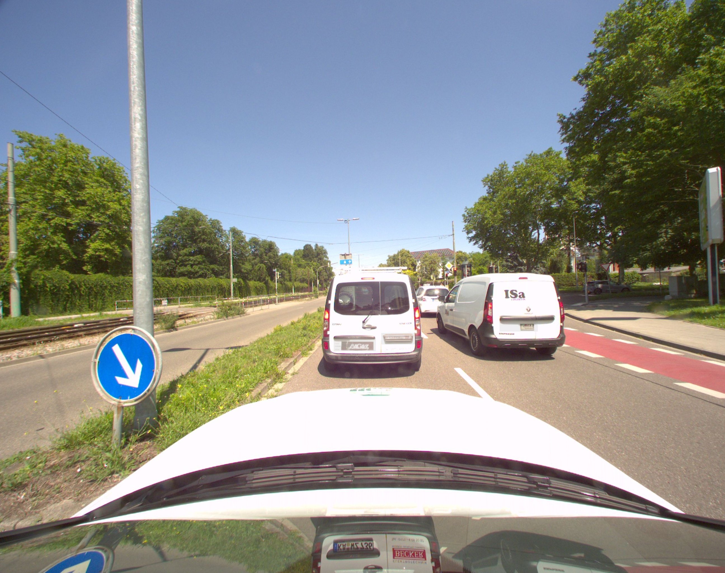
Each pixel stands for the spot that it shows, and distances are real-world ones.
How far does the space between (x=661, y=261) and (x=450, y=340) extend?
20.9m

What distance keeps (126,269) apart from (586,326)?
110 ft

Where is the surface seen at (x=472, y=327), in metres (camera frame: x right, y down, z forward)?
(2.36, 0.94, 6.11)

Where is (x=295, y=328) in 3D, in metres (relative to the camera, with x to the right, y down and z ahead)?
(-2.40, 1.42, 9.00)

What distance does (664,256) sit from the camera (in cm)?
1873

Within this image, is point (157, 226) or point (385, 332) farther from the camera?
point (157, 226)

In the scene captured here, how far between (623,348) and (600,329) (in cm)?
321

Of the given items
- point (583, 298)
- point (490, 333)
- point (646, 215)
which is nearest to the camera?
point (490, 333)

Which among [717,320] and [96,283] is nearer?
[717,320]

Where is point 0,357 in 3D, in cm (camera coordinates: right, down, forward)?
(-951, 187, 702)

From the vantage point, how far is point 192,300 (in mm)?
33223

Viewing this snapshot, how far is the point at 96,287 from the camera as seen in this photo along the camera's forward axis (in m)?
21.4

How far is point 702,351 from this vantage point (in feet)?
19.0

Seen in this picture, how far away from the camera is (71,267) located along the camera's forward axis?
2413 centimetres

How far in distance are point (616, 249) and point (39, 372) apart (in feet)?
101

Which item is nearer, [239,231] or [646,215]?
[646,215]

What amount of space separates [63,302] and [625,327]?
1235 inches

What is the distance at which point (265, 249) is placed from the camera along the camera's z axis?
66.7 m

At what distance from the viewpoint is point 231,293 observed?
4225 centimetres

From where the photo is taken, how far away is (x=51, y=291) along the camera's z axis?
18.3 m

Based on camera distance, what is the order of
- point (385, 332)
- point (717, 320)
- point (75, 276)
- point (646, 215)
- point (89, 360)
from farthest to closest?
point (75, 276) > point (646, 215) > point (717, 320) > point (89, 360) > point (385, 332)

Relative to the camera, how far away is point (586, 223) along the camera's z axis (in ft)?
116

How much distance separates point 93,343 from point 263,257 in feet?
194
